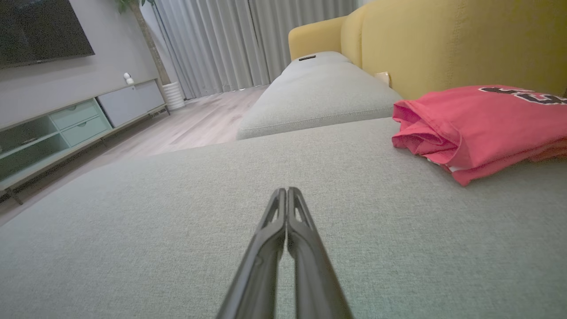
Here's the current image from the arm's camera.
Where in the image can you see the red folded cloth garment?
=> (479,120)
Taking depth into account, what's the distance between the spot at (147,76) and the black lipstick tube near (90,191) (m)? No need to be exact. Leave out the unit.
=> not in the image
